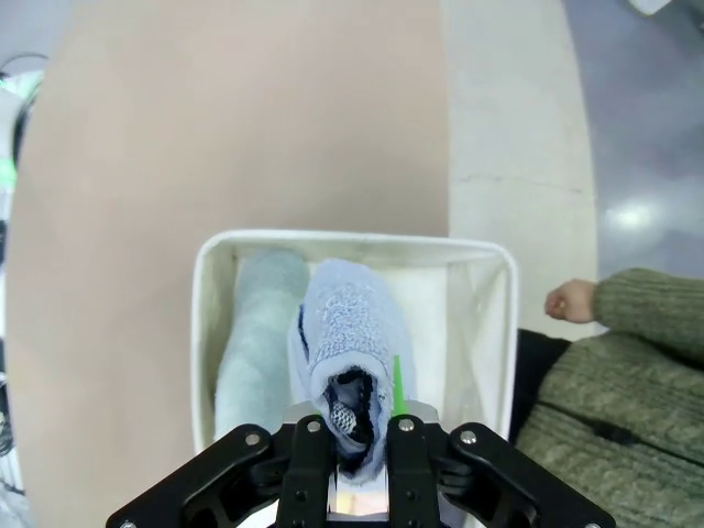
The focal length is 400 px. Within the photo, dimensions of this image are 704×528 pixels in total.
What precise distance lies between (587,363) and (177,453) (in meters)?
0.581

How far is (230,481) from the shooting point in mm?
97

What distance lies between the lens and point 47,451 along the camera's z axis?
386mm

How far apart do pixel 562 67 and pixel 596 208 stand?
2.394 ft

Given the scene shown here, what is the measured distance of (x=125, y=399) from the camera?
41.4 cm

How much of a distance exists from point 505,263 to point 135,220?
1.367ft

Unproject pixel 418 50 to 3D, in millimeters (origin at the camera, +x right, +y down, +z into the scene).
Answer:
(86, -313, 499)

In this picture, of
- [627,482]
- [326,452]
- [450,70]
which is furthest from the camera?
[450,70]

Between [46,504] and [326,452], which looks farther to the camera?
[46,504]

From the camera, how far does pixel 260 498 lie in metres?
0.108

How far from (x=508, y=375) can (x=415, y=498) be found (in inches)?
12.00

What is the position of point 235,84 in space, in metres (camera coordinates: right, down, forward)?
(-0.156, -0.241, 0.458)

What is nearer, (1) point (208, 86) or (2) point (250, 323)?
(2) point (250, 323)

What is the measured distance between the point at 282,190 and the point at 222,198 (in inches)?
2.81

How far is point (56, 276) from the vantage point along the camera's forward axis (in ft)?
1.336

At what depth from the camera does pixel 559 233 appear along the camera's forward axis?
1.539 meters

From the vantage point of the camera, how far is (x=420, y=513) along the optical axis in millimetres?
81

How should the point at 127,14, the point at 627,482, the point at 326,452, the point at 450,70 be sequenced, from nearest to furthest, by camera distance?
the point at 326,452
the point at 627,482
the point at 127,14
the point at 450,70

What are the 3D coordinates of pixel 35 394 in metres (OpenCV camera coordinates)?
(-0.427, 0.162, 0.390)

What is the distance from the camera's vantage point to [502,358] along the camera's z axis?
1.196ft

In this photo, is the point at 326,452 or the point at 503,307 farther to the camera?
the point at 503,307

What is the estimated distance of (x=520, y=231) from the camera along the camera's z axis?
59.15 inches

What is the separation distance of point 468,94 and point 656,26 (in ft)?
5.787
